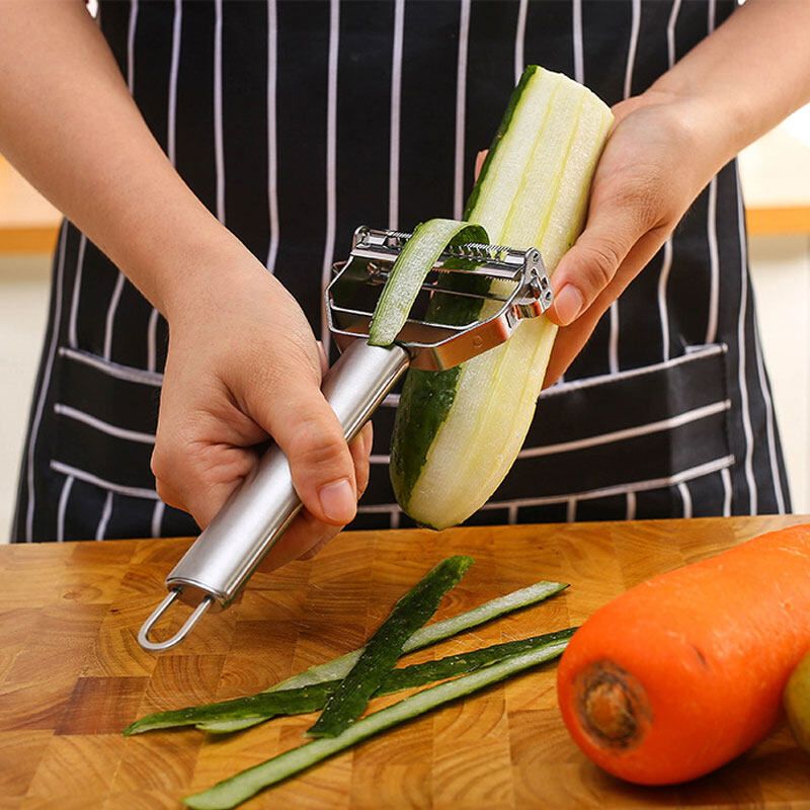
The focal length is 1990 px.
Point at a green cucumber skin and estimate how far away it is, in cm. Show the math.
Position in the image: (324, 689)
Edges: (124, 731), (576, 628)
Span in the image = √((576 − 124)² + (731 − 628)²) = 464 px
Actual span ≈ 15.1 cm
Depth = focal length × actual span ÷ span in the image = 1990 × 15.1 ÷ 464 = 64.8 cm
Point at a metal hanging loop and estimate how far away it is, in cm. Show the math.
Position in the image: (179, 633)
Edges: (140, 644), (212, 596)
Span in the image = √((212 − 140)² + (644 − 596)²) = 87 px
Actual span ≈ 2.7 cm
Depth = focal length × actual span ÷ span in the image = 1990 × 2.7 ÷ 87 = 61.8 cm
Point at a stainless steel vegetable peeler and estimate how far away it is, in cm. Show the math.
Position in the image: (353, 397)
Edges: (138, 640), (490, 245)
Span in the image = √((490 − 138)² + (640 − 245)²) = 529 px
Actual span ≈ 17.5 cm
Depth = focal length × actual span ÷ span in the image = 1990 × 17.5 ÷ 529 = 65.8 cm
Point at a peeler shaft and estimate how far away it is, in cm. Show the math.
Position in the image: (275, 484)
Edges: (186, 601), (395, 344)
Span in the image = √((395 − 186)² + (601 − 344)²) = 331 px
Actual span ≈ 10.5 cm
Depth = focal length × actual span ÷ span in the image = 1990 × 10.5 ÷ 331 = 63.1 cm
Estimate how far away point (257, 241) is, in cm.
82.0
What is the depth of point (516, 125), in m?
0.740
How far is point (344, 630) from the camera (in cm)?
70.3
